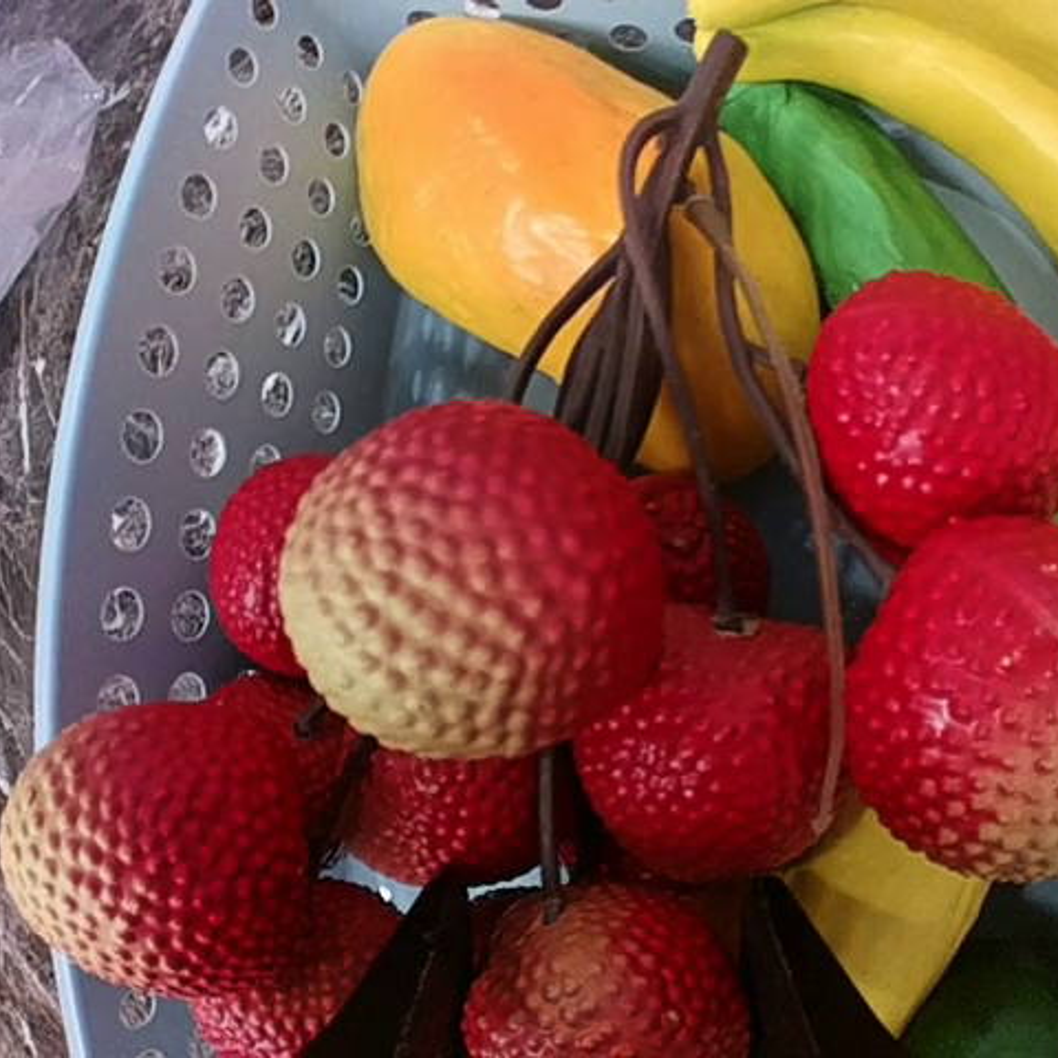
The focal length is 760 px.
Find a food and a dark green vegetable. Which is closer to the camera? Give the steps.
Food: pixel (472, 589), depth ≈ 6.5 cm
Dark green vegetable: pixel (1010, 997), depth ≈ 9.1 cm
Compare the depths: 6.5 < 9.1
Closer: food
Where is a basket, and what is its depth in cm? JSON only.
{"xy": [245, 336], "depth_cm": 12.9}
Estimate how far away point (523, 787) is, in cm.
9.4
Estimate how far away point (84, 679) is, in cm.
9.9
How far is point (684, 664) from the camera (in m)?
0.086
